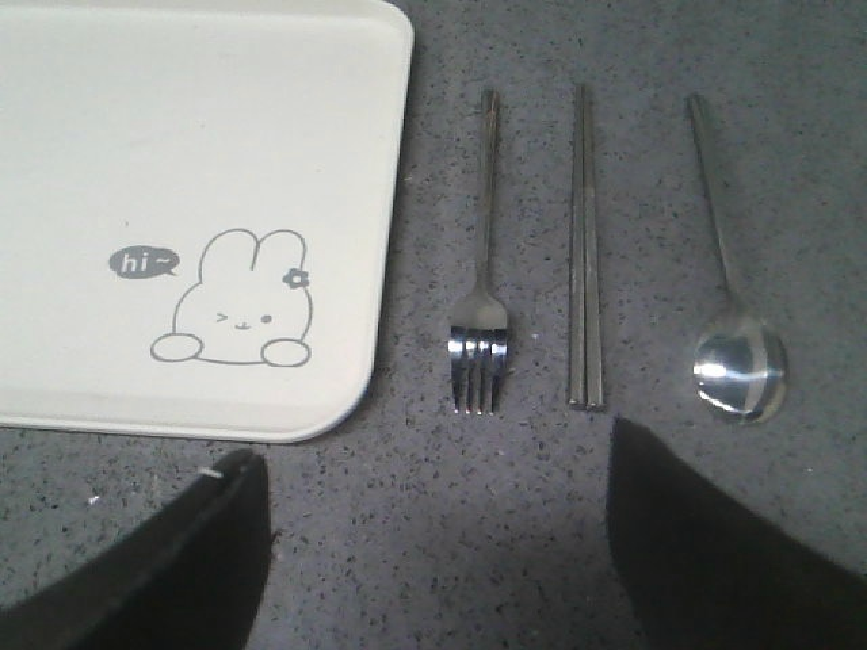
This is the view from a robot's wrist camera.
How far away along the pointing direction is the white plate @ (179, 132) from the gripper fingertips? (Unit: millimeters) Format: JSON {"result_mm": 259}
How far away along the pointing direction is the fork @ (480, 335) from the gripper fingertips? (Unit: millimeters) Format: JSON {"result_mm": 164}
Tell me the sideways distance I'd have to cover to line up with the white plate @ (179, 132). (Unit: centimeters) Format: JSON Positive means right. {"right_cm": -13.4}
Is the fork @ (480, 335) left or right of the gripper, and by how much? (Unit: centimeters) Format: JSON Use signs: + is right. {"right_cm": 1.7}
